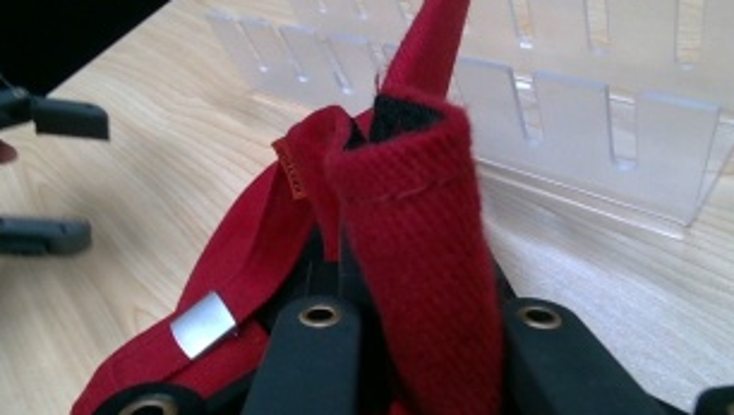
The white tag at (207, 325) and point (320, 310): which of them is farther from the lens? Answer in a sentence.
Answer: The white tag at (207, 325) is the farther one.
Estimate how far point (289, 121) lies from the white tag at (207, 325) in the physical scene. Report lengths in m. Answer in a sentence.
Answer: That's roughly 0.169 m.
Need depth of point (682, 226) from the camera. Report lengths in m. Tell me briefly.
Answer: Around 0.219 m.
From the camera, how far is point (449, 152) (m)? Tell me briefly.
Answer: Approximately 0.064 m.
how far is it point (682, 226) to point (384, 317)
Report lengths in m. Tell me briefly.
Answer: 0.194 m or so.
